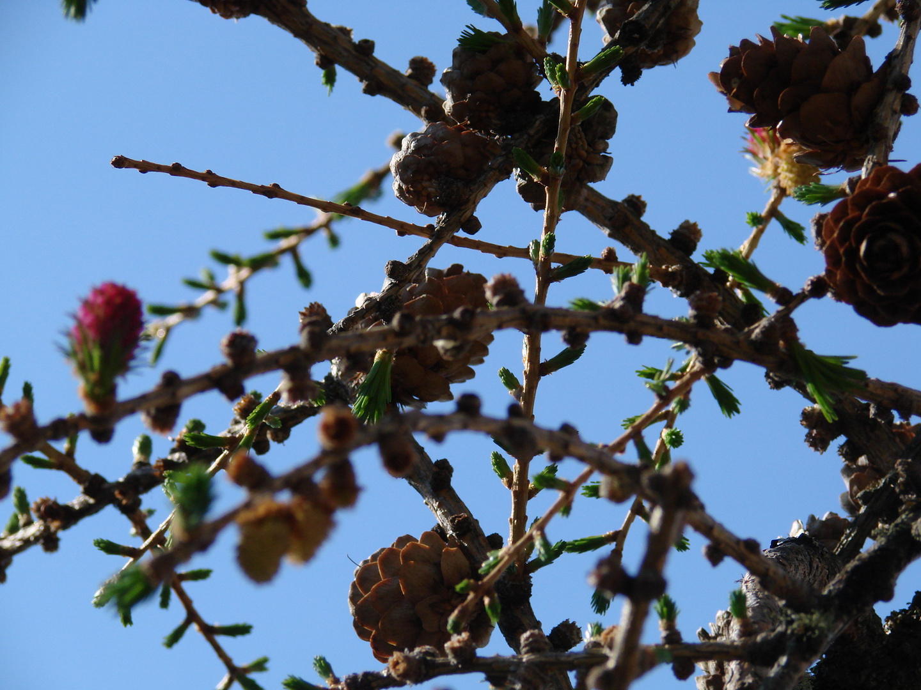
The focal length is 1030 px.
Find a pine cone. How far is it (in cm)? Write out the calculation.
Location: (806, 93)
Edges: (726, 58), (868, 121)
Size in pixels = sqrt((868 - 726)**2 + (121 - 58)**2) = 155 px
True size ~ 3.0 cm
Distance = focal length * true size / size in pixels = 1030 * 3.0 / 155 = 19.9 cm
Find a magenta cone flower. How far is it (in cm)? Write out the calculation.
Location: (104, 342)
Edges: (90, 413), (116, 284)
Size in pixels = sqrt((116 - 90)**2 + (413 - 284)**2) = 132 px
True size ~ 1.7 cm
Distance = focal length * true size / size in pixels = 1030 * 1.7 / 132 = 13.3 cm
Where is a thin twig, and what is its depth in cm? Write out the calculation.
Location: (263, 191)
Edges: (114, 158), (418, 227)
Size in pixels = sqrt((418 - 114)**2 + (227 - 158)**2) = 312 px
True size ~ 6.1 cm
Distance = focal length * true size / size in pixels = 1030 * 6.1 / 312 = 20.1 cm
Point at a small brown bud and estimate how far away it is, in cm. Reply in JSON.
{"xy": [163, 411], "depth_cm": 13.9}
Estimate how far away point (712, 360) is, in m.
0.163
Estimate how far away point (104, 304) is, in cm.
13.4
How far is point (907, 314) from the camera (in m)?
0.165
